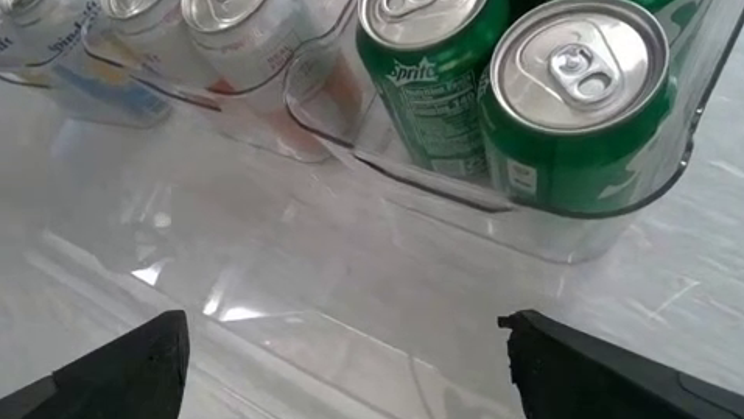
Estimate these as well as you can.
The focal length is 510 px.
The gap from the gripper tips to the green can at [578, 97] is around 12.2 cm.
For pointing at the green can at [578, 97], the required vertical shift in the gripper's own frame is up.
